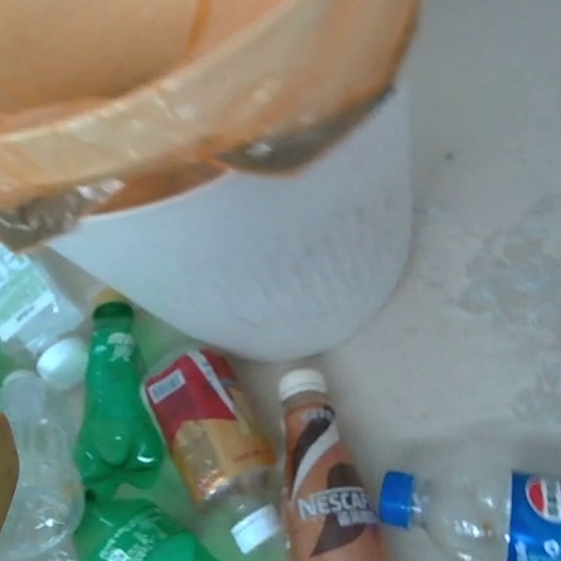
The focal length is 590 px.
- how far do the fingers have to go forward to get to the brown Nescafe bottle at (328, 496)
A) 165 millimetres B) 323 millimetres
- A
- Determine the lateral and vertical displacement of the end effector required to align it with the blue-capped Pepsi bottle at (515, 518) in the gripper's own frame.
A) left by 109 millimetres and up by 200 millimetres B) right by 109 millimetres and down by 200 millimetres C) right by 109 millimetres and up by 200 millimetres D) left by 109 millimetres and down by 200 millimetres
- B
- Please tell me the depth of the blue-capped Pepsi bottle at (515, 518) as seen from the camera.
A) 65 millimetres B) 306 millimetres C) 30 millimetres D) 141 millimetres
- B
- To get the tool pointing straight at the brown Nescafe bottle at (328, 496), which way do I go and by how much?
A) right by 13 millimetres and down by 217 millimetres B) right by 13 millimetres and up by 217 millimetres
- A
